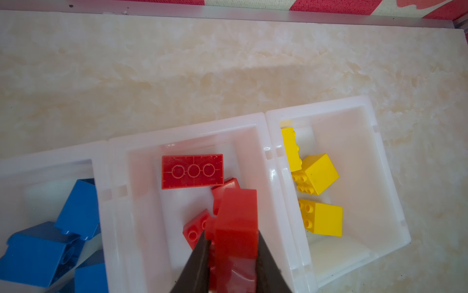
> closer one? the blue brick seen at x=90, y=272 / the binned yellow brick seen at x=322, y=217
The blue brick
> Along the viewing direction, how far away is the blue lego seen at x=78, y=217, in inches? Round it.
6 inches
